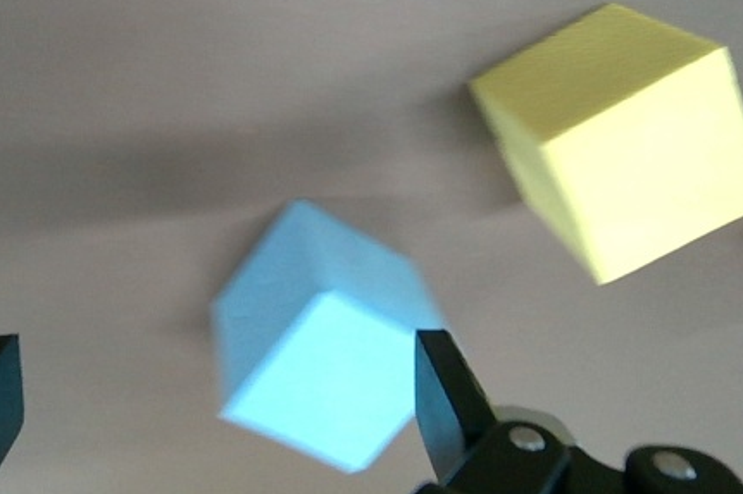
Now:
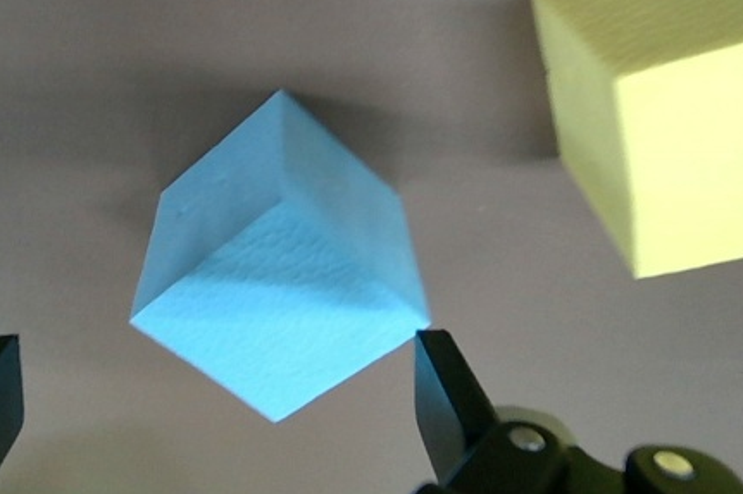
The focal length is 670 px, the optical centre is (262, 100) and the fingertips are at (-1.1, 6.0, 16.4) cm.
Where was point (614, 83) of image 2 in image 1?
[546, 144]
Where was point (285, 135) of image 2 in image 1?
[311, 236]
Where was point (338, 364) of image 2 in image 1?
[397, 408]
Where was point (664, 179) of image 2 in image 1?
[598, 207]
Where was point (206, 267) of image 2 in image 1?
[271, 358]
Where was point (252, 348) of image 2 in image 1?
[327, 413]
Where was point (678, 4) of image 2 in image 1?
[576, 74]
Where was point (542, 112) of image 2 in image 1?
[501, 169]
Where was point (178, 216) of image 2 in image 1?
[239, 320]
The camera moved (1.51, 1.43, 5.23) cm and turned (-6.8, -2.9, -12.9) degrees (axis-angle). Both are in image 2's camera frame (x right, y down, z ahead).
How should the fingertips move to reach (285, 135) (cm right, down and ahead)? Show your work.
Same point in image 1: (311, 236)
Lens distortion: small
Without the rotation = (311, 236) rotated by (6.8, 2.9, 12.9) degrees = (321, 167)
Parallax in x = 321 - 285 = 36 px
Pixels from centre = 321 - 262 = 59 px
Depth = (focal length · move right - pixels from centre · move ahead) / parallax = (670 · 1.51 - 59 · 5.23) / 36 = (1011.7 - 308.57) / 36 = 703.13 / 36 = 19.5 cm
Right of the camera = (x - centre x) · depth / focal length = (285 - 262) · 19.5 / 670 = 0.7 cm
Down from the camera = (y - centre y) · depth / focal length = (135 - 100) · 19.5 / 670 = 1.0 cm
Offset = (right, down, depth) - fingertips = (0.7, 1.0, 19.5) - (-1.1, 6.0, 16.4) = (1.8, -5.0, 3.1) cm
Between the fingers? no
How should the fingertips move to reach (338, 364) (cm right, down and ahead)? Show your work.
Same point in image 1: (397, 408)
Lens distortion: small
Without the rotation = (397, 408) rotated by (6.8, 2.9, 12.9) degrees = (364, 344)
Parallax in x = 364 - 338 = 26 px
Pixels from centre = 364 - 262 = 102 px
Depth = (focal length · move right - pixels from centre · move ahead) / parallax = (670 · 1.51 - 102 · 5.23) / 26 = (1011.7 - 533.46) / 26 = 478.24 / 26 = 18.4 cm
Right of the camera = (x - centre x) · depth / focal length = (338 - 262) · 18.4 / 670 = 2.1 cm
Down from the camera = (y - centre y) · depth / focal length = (364 - 100) · 18.4 / 670 = 7.3 cm
Offset = (right, down, depth) - fingertips = (2.1, 7.3, 18.4) - (-1.1, 6.0, 16.4) = (3.2, 1.3, 2.0) cm
Between the fingers? no
